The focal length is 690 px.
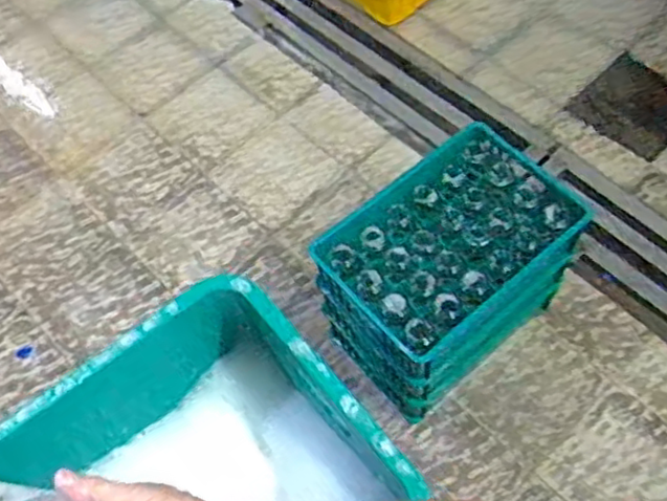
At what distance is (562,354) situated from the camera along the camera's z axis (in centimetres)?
175.7

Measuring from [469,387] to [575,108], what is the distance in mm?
1123

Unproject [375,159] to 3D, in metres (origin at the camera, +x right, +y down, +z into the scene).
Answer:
(0.126, -0.271, 2.066)

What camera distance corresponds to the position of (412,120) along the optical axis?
86.54 inches

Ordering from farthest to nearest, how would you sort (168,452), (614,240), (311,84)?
1. (311,84)
2. (614,240)
3. (168,452)

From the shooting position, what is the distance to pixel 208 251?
6.275ft

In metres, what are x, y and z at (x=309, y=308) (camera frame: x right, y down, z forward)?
(-0.062, 0.152, 1.798)

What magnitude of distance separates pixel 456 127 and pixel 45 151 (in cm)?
125.2

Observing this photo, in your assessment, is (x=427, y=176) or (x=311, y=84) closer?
(x=427, y=176)

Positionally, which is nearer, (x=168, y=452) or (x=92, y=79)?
(x=168, y=452)

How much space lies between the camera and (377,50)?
2313 millimetres

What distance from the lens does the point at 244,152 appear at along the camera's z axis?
2061mm

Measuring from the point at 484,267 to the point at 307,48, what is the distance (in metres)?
1.152

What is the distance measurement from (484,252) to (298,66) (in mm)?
1045

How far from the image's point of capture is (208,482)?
2.914 feet

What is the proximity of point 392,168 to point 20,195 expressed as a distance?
1.093 metres

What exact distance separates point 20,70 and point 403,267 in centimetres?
162.2

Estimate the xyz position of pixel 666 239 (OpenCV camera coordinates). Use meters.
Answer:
(0.980, -0.033, 1.988)

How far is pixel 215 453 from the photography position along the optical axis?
89.9cm

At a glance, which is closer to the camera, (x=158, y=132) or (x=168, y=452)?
(x=168, y=452)

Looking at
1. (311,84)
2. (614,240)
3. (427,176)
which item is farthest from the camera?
(311,84)

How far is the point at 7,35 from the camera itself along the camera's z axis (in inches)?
99.31

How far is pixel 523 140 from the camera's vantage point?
2.222m
